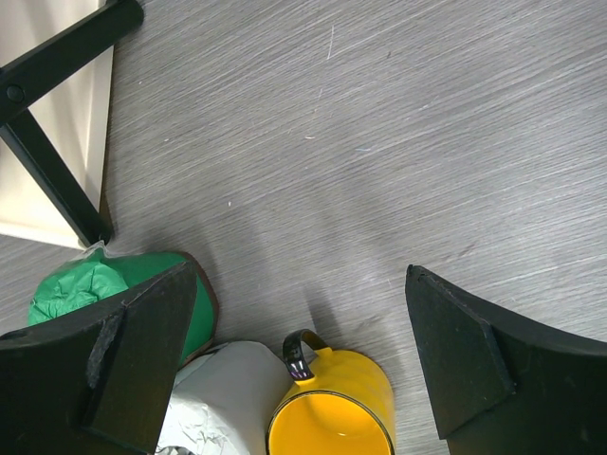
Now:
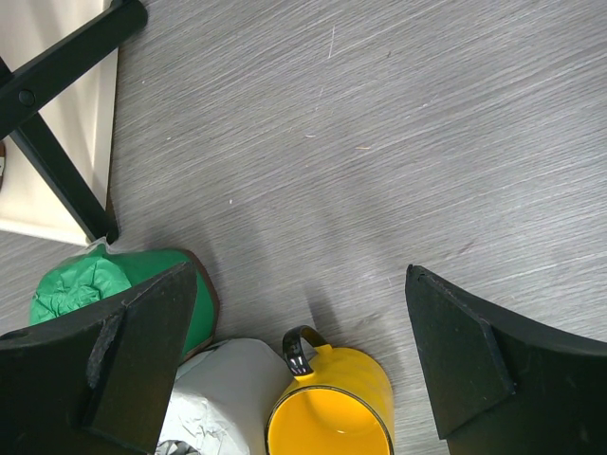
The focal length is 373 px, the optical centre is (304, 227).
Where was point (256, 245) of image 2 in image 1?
[255, 247]
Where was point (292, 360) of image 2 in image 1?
[293, 365]
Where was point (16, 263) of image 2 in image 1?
[13, 266]
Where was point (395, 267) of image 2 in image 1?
[395, 270]
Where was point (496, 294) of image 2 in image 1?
[497, 296]
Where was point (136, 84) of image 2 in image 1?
[132, 85]
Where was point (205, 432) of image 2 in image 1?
[205, 438]
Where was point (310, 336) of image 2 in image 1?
[310, 339]
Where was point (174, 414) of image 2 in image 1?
[175, 420]
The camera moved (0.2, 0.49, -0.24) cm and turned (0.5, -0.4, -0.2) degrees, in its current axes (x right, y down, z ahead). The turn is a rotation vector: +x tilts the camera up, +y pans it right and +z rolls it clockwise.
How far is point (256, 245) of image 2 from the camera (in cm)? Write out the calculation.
In image 1: (255, 247)
Lens distortion: small
Without the rotation = (255, 247) rotated by (-0.5, 0.4, 0.2) degrees = (258, 250)
Parallax in y = 250 - 245 = 5 px, too small to triangulate
Estimated depth ≈ 34.2 cm
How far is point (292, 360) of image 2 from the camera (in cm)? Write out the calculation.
In image 1: (293, 365)
Lens distortion: small
Without the rotation = (293, 365) rotated by (-0.5, 0.4, 0.2) degrees = (295, 369)
Parallax in y = 369 - 360 = 9 px, too small to triangulate
Estimated depth ≈ 25.7 cm
